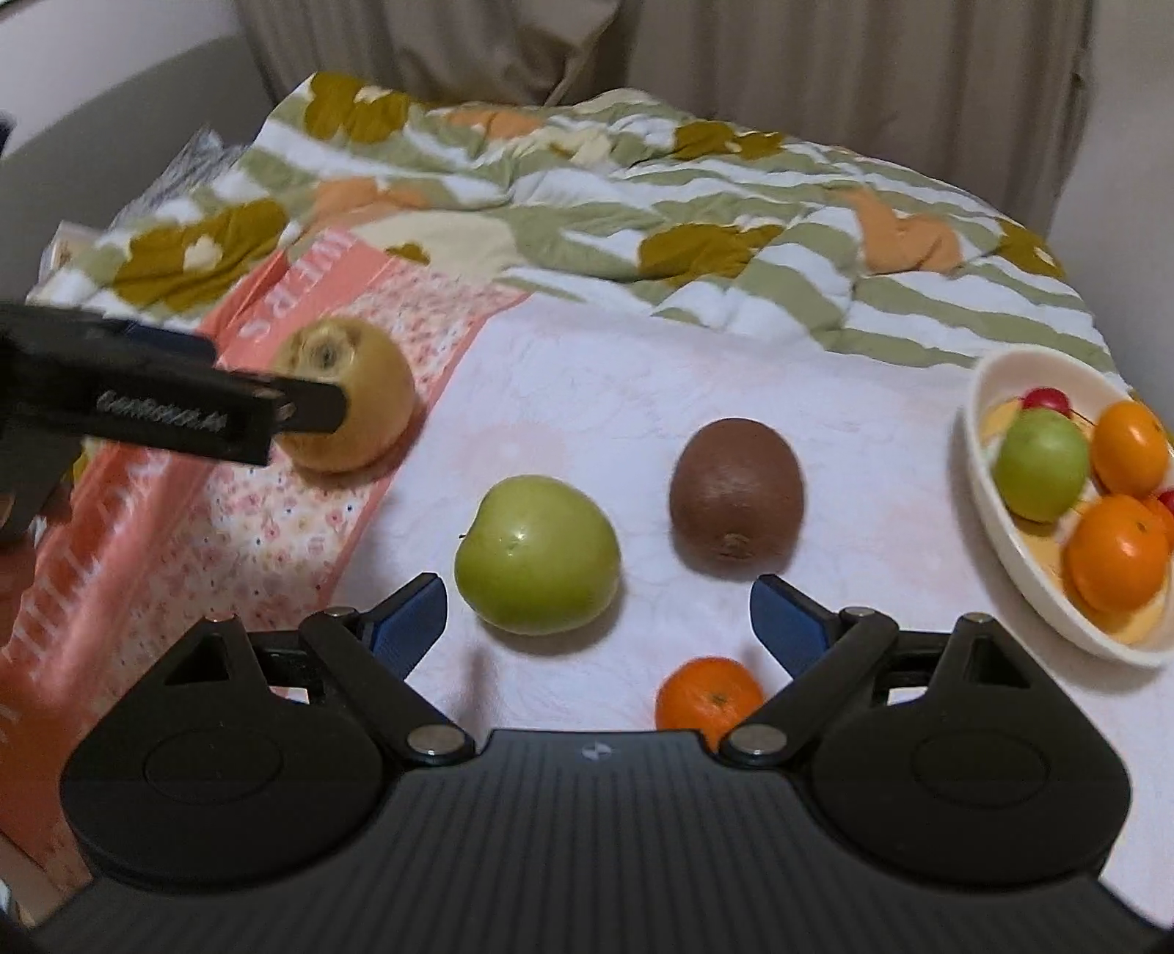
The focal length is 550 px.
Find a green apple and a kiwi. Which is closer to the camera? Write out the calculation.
Green apple: at (538, 563), depth ≈ 16.4 cm
Kiwi: at (736, 494), depth ≈ 18.6 cm
Compare the depths: 16.4 < 18.6
Closer: green apple
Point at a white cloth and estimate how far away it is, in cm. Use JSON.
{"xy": [624, 382], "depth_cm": 27.1}
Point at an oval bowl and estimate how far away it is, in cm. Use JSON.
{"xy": [987, 507], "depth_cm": 18.8}
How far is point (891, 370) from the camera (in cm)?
28.9
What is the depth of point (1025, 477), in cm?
18.9
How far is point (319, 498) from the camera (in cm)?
22.9
